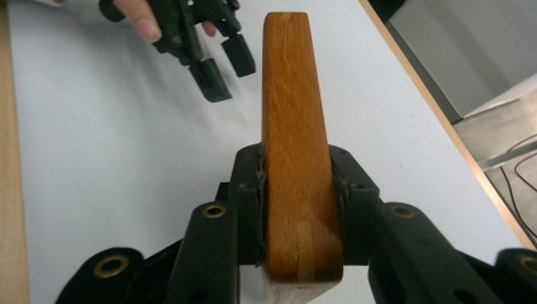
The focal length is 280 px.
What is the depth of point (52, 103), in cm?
23.0
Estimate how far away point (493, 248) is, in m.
0.344
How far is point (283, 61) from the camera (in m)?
0.131
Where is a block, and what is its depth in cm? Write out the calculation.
Position in the image: (295, 127)
Edge pixels: (264, 148), (328, 146)
Apparent size = √((328 − 264)² + (148 − 146)²) = 64 px
True size ≈ 2.2 cm
Depth = focal length × true size / apparent size = 280 × 2.2 / 64 = 9.6 cm
